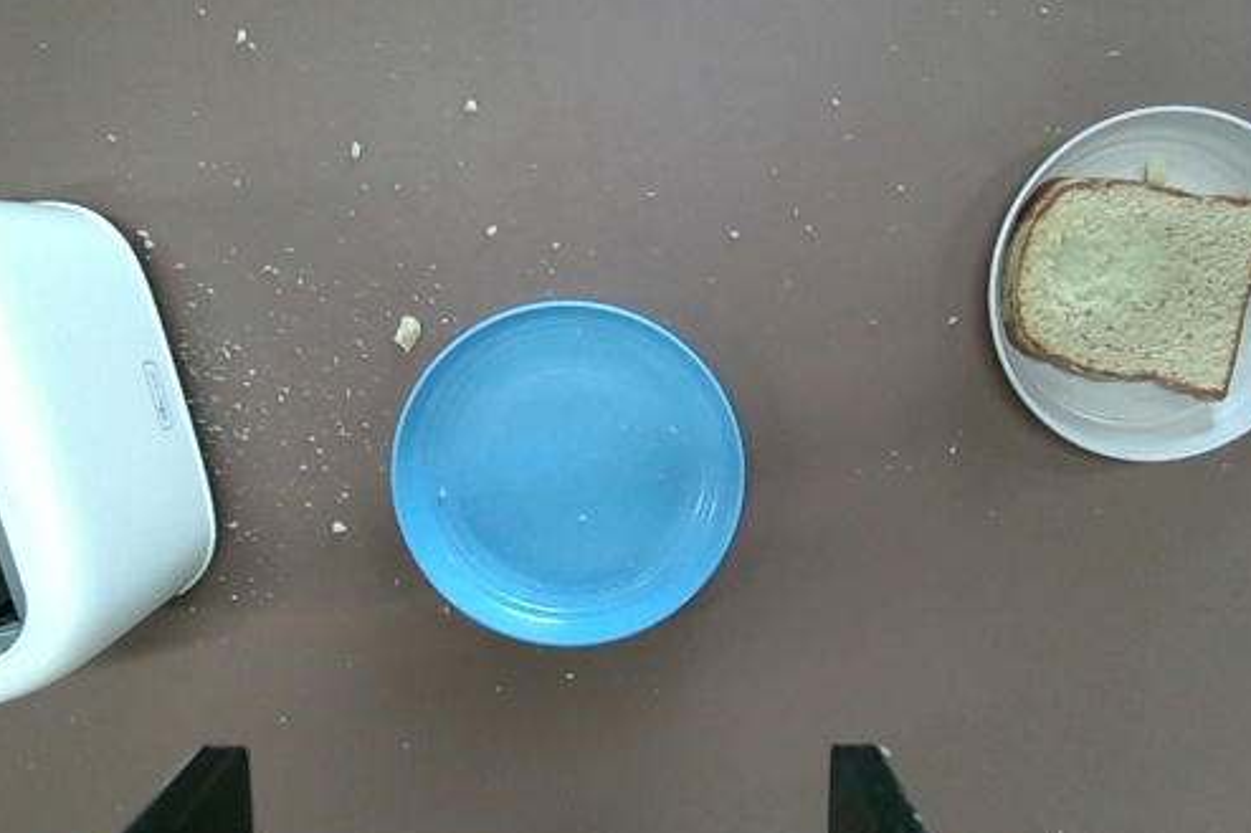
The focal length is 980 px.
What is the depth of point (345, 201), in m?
0.549
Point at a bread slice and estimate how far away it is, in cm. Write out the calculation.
Pixel: (1130, 277)
Endpoints: (1008, 250), (1248, 302)
Span in the image = sqrt((1248 - 1008)^2 + (302 - 250)^2) = 246 px
True span: about 13.8 cm
Depth = focal length * true span / span in the image = 980 * 13.8 / 246 = 55.0 cm
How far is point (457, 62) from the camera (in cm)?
54.1
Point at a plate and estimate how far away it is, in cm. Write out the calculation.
Pixel: (1219, 155)
Endpoints: (1162, 107), (1162, 459)
Span in the image = 459 - 107 = 352 px
True span: about 19.8 cm
Depth = focal length * true span / span in the image = 980 * 19.8 / 352 = 55.1 cm
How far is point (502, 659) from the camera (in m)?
0.588
